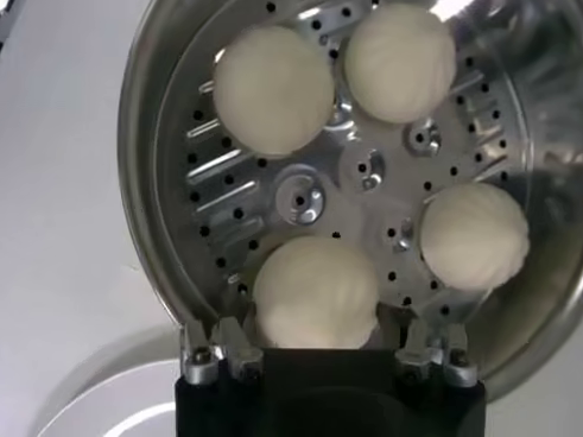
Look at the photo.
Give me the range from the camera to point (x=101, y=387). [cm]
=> 36.1 cm
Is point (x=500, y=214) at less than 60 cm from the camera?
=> yes
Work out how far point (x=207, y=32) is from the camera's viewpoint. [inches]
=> 9.4 in
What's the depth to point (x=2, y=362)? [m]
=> 0.362 m
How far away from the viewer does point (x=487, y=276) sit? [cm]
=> 25.9 cm
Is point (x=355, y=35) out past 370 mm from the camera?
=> no
